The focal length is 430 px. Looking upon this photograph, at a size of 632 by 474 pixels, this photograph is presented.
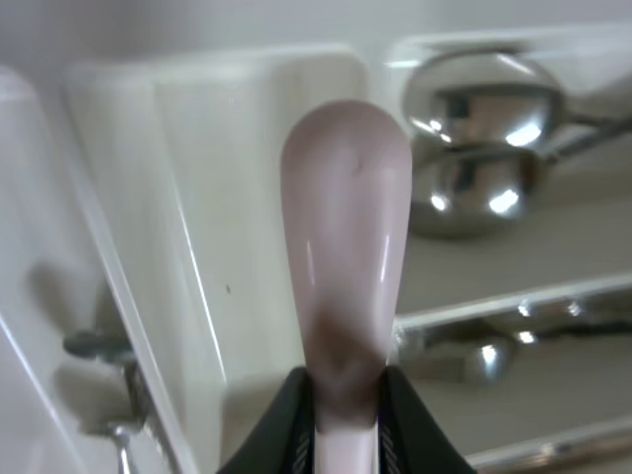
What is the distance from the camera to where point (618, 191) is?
198 mm

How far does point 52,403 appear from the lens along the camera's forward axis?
209mm

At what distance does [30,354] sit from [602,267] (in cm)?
24.9

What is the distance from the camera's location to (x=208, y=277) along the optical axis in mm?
190

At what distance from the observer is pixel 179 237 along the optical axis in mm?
179

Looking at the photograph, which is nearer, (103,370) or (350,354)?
(350,354)

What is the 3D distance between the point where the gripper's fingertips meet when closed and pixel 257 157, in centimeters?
10.0

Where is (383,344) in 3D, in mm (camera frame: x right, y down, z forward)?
(14, 22, 88)

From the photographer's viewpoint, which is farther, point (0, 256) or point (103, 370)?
point (103, 370)

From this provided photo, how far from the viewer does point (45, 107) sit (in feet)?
0.494

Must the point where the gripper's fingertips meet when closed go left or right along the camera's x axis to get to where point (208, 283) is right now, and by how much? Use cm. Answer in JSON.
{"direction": "left", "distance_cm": 5.3}

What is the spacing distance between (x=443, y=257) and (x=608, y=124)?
0.314 ft

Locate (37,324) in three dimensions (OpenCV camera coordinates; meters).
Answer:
(-0.117, 0.037, 0.189)

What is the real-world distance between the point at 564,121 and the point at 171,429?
23.9 centimetres

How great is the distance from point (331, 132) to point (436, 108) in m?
0.110

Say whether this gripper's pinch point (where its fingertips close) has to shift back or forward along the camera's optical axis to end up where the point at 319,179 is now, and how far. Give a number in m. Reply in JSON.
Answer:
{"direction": "back", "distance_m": 0.022}

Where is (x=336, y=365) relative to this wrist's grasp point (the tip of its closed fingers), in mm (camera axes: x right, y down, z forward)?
(-3, -7, -7)

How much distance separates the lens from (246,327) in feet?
0.675

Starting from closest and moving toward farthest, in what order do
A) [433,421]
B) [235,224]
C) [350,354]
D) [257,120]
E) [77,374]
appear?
[433,421]
[350,354]
[257,120]
[235,224]
[77,374]

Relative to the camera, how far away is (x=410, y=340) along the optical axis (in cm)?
22.3

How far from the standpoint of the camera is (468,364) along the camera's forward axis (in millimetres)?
230

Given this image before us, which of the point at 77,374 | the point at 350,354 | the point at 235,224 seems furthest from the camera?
the point at 77,374

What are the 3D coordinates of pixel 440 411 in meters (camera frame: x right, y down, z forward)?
(0.068, 0.095, 0.228)

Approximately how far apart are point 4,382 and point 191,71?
0.529ft

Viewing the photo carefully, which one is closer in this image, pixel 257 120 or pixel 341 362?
pixel 341 362

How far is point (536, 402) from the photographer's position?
22.8 centimetres

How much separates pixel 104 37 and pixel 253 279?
4.17 inches
